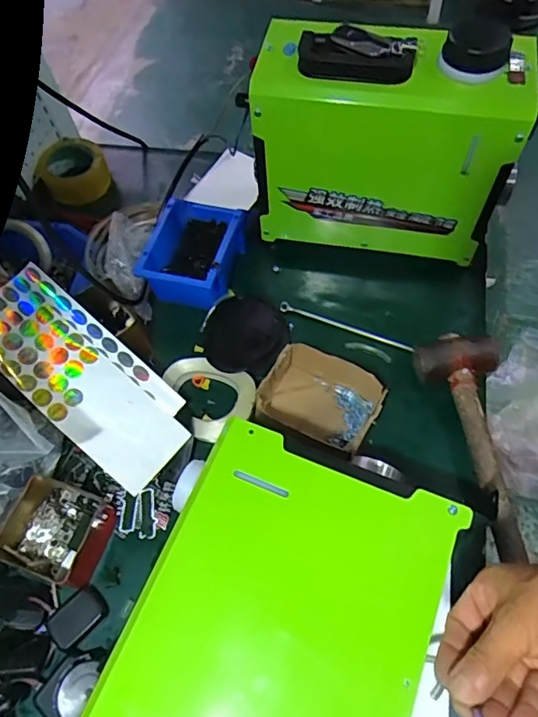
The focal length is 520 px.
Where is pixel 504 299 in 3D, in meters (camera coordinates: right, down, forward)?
(0.735, -0.186, 1.610)

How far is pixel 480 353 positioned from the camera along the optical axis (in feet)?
2.070

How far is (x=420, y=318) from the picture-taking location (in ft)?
2.374

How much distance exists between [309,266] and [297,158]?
17.2 cm

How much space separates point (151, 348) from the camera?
705 mm

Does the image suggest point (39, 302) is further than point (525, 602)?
Yes

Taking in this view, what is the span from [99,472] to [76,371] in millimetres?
127

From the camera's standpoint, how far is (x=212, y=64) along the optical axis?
5.777 feet

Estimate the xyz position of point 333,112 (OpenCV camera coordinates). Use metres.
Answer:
(0.068, -0.259, 0.543)

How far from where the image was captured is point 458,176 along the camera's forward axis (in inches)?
23.43

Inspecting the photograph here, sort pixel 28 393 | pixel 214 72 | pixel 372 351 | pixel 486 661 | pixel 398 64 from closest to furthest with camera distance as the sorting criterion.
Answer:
pixel 486 661 → pixel 398 64 → pixel 28 393 → pixel 372 351 → pixel 214 72

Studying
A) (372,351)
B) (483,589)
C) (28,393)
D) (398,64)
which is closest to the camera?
(483,589)

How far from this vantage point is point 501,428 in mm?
1125

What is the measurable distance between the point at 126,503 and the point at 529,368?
3.486 feet

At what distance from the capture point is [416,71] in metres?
0.531

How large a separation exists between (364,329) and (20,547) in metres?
0.501

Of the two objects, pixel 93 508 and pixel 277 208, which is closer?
pixel 93 508

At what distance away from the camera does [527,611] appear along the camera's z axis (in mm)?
327

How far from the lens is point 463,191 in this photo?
614 millimetres

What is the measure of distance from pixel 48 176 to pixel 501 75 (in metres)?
0.658

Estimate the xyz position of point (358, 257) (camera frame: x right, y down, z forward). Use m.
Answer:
(0.127, -0.145, 0.737)

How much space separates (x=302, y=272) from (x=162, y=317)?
0.692 ft

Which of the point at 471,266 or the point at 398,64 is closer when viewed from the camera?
the point at 398,64
